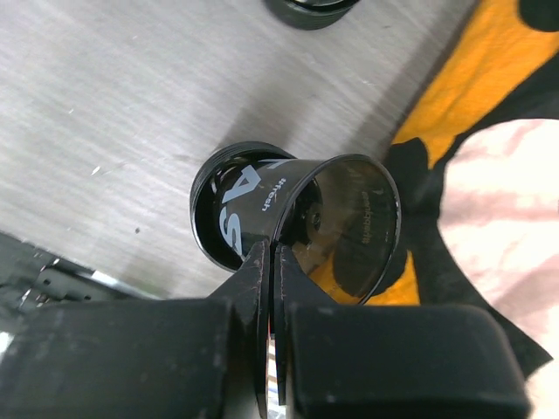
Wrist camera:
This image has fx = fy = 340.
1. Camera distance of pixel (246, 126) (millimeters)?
328 mm
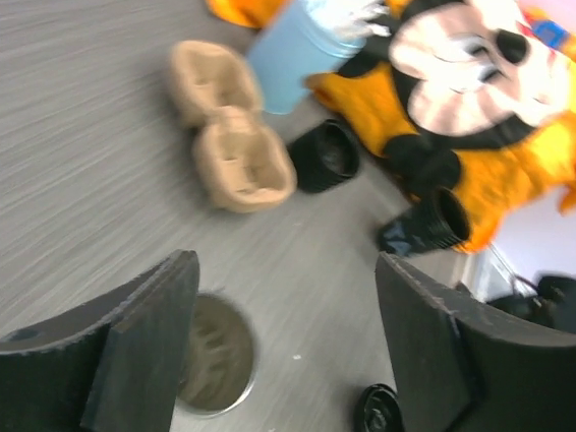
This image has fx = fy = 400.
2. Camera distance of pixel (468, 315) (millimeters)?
85 mm
